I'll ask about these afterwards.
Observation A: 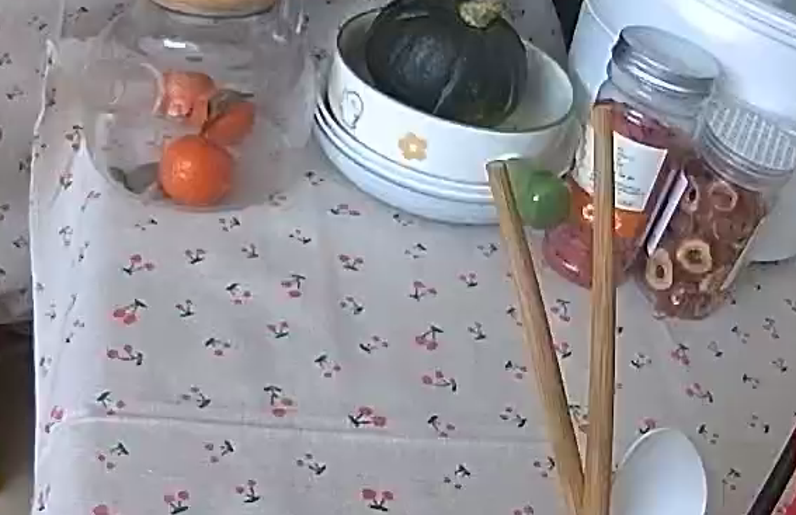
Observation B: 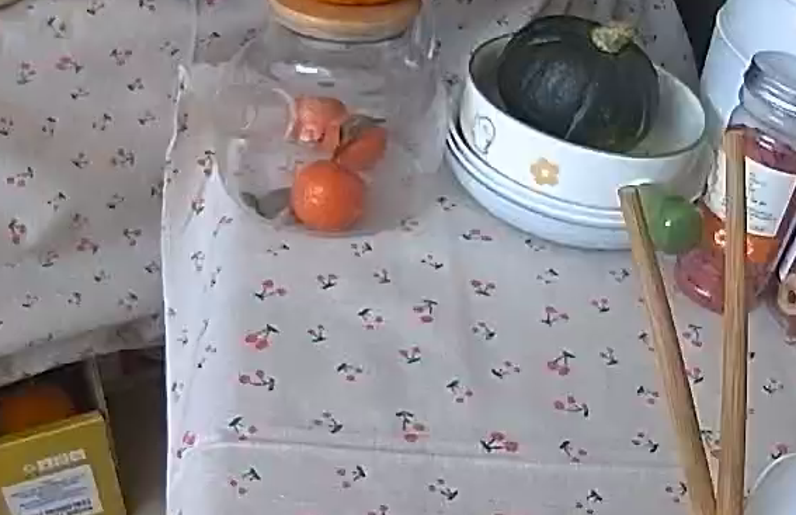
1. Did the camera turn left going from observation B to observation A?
No
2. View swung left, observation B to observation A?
No
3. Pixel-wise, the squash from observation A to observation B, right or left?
Right
